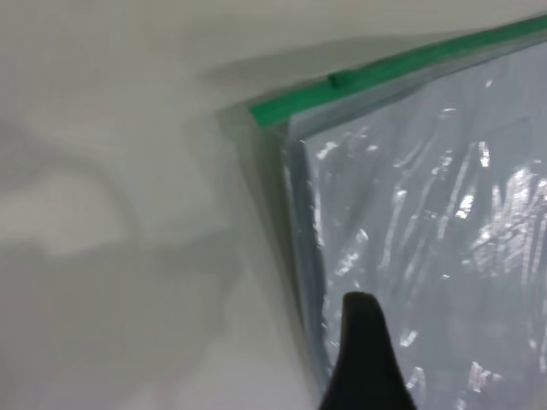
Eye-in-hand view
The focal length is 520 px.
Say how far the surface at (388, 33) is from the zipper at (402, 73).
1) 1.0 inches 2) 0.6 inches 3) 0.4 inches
1) 1.0 inches
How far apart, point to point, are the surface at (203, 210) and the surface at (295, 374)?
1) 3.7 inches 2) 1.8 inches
1) 3.7 inches
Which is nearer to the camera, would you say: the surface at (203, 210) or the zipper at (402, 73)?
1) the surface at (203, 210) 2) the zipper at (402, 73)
1) the surface at (203, 210)
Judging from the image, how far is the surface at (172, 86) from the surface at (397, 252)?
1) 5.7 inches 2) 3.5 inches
1) 5.7 inches
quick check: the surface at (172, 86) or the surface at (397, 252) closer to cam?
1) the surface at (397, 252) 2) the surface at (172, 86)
2) the surface at (172, 86)
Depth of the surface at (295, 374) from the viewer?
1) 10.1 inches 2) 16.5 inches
1) 10.1 inches
